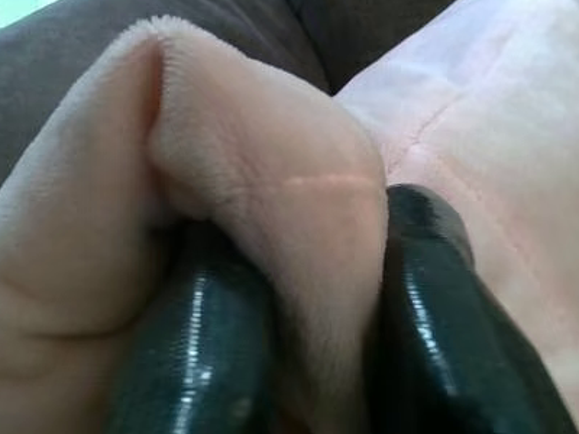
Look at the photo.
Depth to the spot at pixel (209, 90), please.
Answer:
6.4 centimeters
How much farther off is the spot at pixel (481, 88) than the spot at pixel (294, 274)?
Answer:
9.2 centimeters
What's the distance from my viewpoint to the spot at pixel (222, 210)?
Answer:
6.6 centimeters
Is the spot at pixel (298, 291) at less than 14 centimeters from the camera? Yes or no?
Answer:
yes
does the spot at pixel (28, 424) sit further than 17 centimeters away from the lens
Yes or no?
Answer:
no
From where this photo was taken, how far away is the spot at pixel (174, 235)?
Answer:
7.5 centimeters
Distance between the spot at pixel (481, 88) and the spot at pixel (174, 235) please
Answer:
11.0 centimeters
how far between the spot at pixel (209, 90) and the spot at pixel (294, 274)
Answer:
2.2 centimeters
